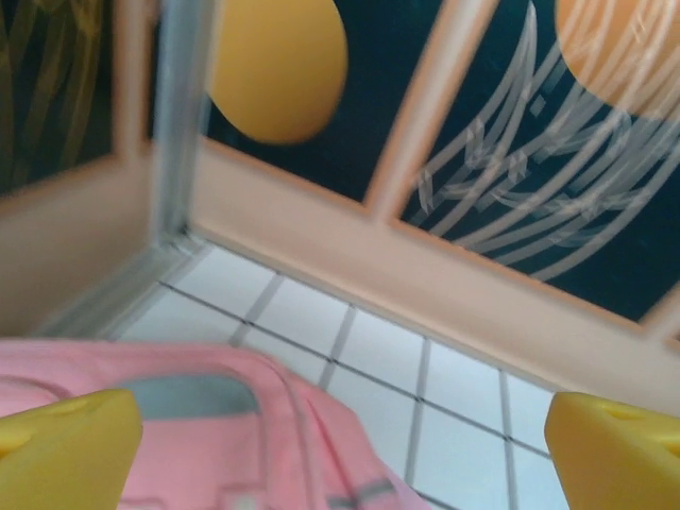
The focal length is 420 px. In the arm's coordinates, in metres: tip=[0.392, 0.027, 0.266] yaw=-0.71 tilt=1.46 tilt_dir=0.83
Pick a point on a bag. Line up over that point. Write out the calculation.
Bag: at (241, 436)
Going straight down, the gripper lands: below the image
Error right in the image: about -0.011 m
Error up in the image: about 0.106 m
Image right, in the arm's axes = (cos(yaw), sin(yaw)) = (cos(-0.71), sin(-0.71)) = (0.758, -0.652)
Image up, in the arm's axes = (-sin(yaw), cos(yaw)) = (0.652, 0.758)
Move = error right * image right + error up * image up = -0.011 * (0.758, -0.652) + 0.106 * (0.652, 0.758) = (0.061, 0.088) m
Target = tip + move = (0.392, 0.027) + (0.061, 0.088) = (0.453, 0.115) m
Length of the move = sqrt(0.061^2 + 0.088^2) = 0.107 m
Lined up to begin with (within 0.02 m)? 0.107 >= 0.02, so no
